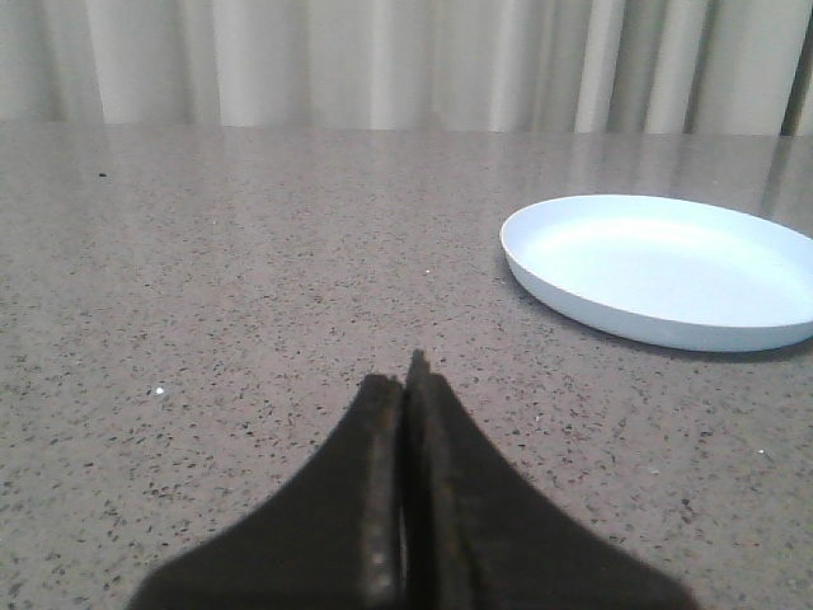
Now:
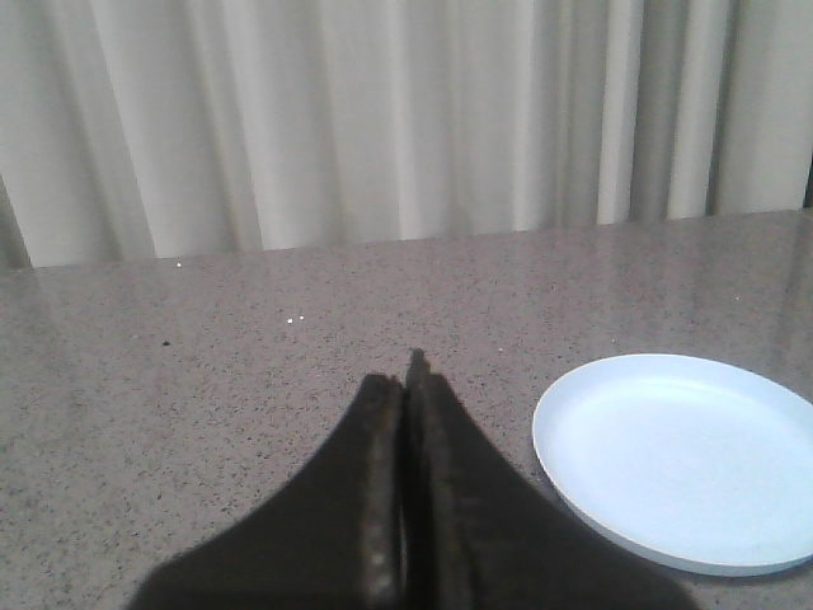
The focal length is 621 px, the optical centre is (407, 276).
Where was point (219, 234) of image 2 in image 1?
[175, 106]
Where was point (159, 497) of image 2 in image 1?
[76, 272]
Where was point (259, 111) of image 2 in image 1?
out of view
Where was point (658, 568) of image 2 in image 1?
[637, 345]
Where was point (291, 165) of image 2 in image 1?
[261, 33]
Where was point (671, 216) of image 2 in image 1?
[649, 131]
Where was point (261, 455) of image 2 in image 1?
[199, 250]
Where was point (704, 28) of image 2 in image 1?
out of view
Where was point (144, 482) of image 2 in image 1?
[60, 260]
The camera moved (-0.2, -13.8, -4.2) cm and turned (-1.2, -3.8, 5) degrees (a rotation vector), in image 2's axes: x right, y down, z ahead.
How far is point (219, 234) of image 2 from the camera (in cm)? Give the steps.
In image 1: (175, 106)
Lens distortion: small
Without the rotation = (175, 106) rotated by (1.2, 3.8, -5) degrees = (206, 115)
Shift in y = 115 − 234 = -119 px
Pixels from centre = 115 − 276 = -161 px
Depth = (focal length × move down − pixels from centre × move ahead) ÷ shift = (621 × (-13.8) − (-161) × (-4.2)) ÷ (-119) = (-8569.8 − 676.2) ÷ (-119) = -9246 ÷ (-119) = 77.7 cm
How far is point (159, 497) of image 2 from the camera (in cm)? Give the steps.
In image 1: (76, 272)
Lens distortion: small
Without the rotation = (76, 272) rotated by (1.2, 3.8, -5) degrees = (127, 286)
Shift in y = 286 − 497 = -211 px
Pixels from centre = 286 − 276 = 10 px
Depth = (focal length × move down − pixels from centre × move ahead) ÷ shift = (621 × (-13.8) − 10 × (-4.2)) ÷ (-211) = (-8569.8 − (-42)) ÷ (-211) = -8527.8 ÷ (-211) = 40.4 cm
